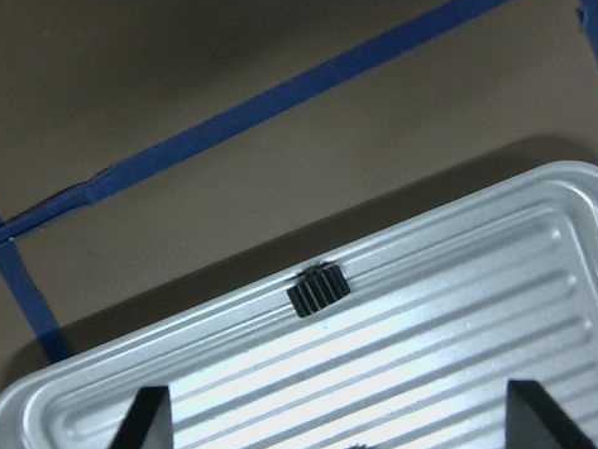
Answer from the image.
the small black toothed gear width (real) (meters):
0.02
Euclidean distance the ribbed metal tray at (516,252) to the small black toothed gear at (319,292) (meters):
0.08
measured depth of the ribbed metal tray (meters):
0.22
